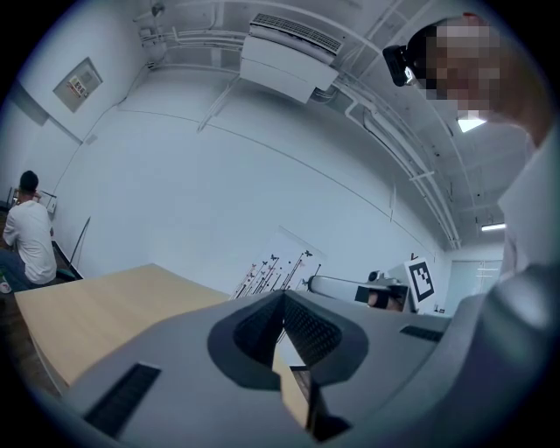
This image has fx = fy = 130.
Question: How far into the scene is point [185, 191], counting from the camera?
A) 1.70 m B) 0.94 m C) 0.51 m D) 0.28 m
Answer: B

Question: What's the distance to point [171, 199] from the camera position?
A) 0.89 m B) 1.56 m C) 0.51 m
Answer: A

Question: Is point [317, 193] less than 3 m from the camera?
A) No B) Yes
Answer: B

